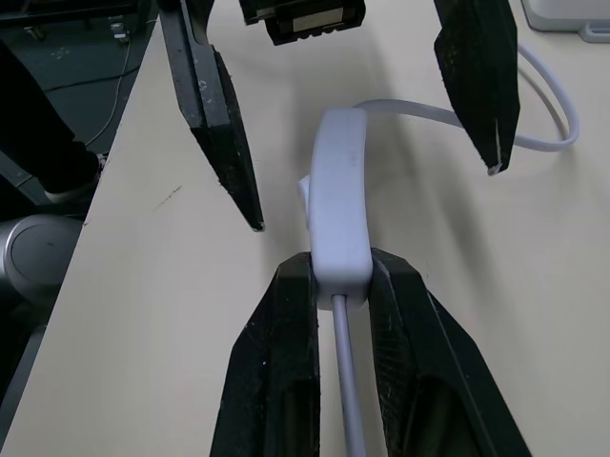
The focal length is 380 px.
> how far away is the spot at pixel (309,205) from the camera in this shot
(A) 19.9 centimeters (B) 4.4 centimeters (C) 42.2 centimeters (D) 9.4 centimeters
D
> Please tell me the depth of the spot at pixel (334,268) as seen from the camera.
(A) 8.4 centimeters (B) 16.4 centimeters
A
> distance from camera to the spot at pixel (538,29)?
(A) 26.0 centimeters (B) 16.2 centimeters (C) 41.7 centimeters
A
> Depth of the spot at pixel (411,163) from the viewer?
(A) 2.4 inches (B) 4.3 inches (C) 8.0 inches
C
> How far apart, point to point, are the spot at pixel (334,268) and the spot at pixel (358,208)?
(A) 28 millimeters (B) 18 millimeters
B
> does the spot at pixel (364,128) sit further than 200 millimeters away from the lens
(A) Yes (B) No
B
